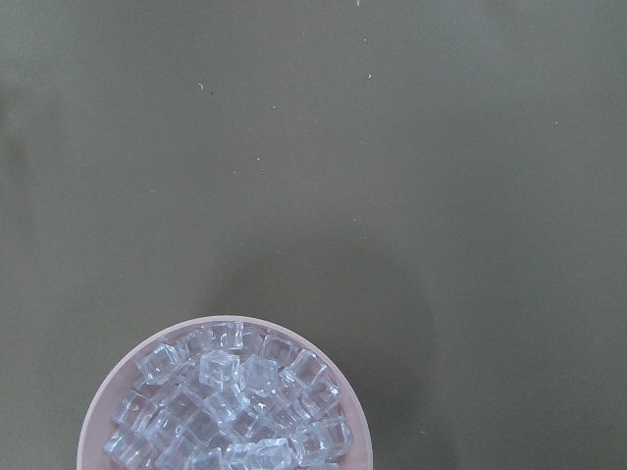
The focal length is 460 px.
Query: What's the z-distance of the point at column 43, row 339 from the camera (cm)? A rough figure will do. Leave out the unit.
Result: 41
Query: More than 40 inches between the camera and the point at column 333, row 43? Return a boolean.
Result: false
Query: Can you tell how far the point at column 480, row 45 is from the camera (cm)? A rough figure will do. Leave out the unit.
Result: 42
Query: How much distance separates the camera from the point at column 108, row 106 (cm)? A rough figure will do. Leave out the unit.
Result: 42
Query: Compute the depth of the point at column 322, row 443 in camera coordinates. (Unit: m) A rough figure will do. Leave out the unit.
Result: 0.34
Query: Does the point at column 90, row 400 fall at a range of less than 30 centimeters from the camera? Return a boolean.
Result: false
